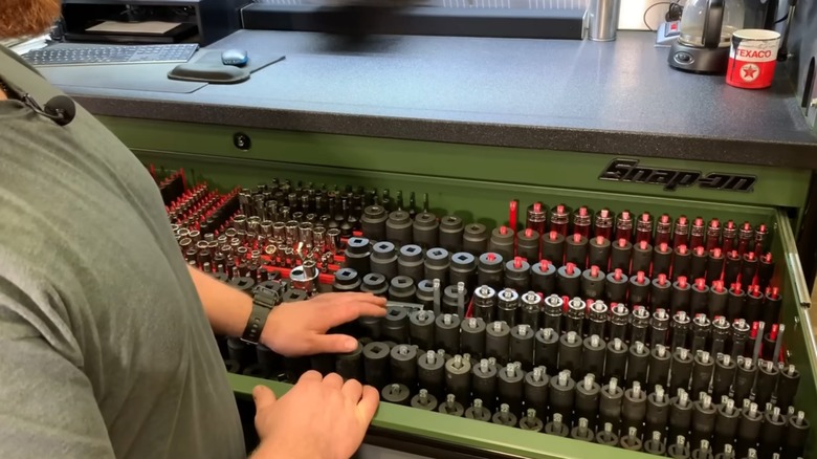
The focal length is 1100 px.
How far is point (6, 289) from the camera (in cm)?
95.3
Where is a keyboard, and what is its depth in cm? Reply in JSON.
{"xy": [111, 53], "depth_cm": 211.7}
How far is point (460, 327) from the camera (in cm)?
151.6
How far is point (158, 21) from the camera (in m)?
2.255
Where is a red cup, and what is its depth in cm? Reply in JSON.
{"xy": [752, 58], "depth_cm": 175.8}
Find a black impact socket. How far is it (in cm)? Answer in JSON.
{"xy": [562, 395], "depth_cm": 143.5}
